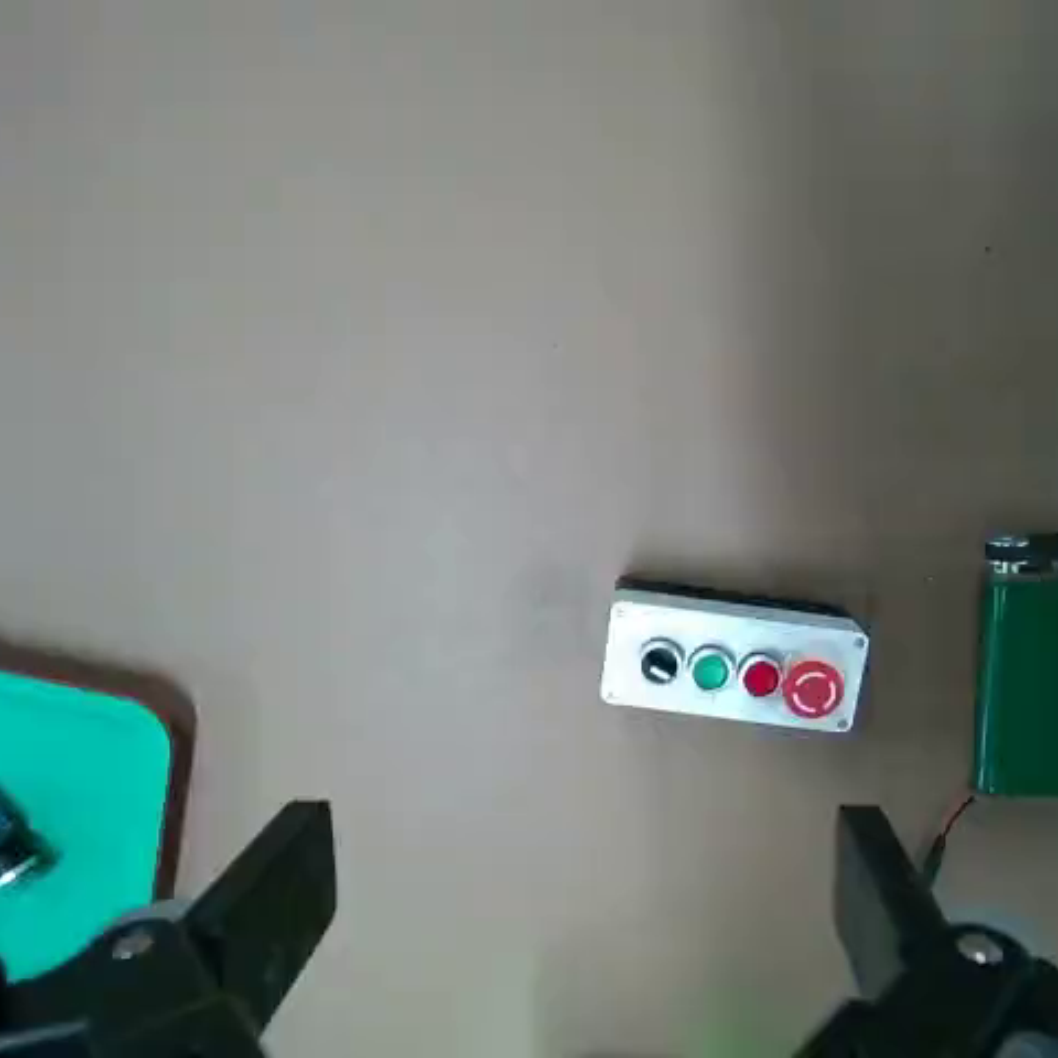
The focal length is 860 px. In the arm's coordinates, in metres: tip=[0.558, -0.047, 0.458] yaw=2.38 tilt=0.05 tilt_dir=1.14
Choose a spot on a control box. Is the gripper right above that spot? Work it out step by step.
Control box: pixel (730, 668)
Where the gripper would land: (624, 499)
Gap right in the picture ≈ 0.068 m
Gap up in the picture ≈ -0.102 m
Picture right, in the arm's axes = (cos(yaw), sin(yaw)) = (cos(2.38), sin(2.38)) = (-0.724, 0.690)
Picture up, in the arm's axes = (-sin(yaw), cos(yaw)) = (-0.690, -0.724)
Move = gap right * picture right + gap up * picture up = 0.068 * (-0.724, 0.690) + (-0.102) * (-0.690, -0.724) = (0.021, 0.121) m
New position = tip + move = (0.558, -0.047) + (0.021, 0.121) = (0.579, 0.074) m
Distance to move = sqrt(0.021^2 + 0.121^2) = 0.123 m
Lined up (within 0.02 m)? 0.123 >= 0.02, so no
